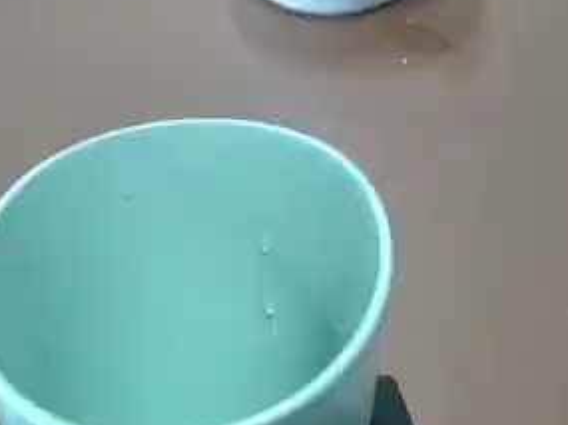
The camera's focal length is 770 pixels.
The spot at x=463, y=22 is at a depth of 44 cm.
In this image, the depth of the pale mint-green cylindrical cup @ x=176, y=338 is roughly 16 cm.
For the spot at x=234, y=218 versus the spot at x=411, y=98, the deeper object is the spot at x=411, y=98.
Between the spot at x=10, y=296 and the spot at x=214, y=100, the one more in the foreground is the spot at x=10, y=296.
